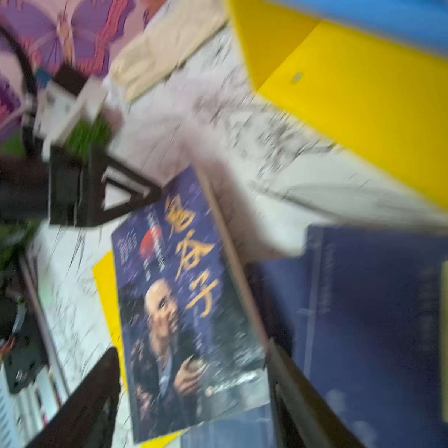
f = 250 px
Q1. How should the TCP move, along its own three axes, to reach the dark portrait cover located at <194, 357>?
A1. Right: 0.4 cm, down: 10.3 cm, forward: 7.7 cm

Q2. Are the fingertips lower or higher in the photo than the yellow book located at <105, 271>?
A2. Lower

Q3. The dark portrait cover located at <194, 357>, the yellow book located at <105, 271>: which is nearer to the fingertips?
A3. The dark portrait cover

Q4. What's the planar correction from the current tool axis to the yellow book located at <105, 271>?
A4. Left: 11.1 cm, down: 12.2 cm

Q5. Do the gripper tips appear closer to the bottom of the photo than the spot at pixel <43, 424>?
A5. No

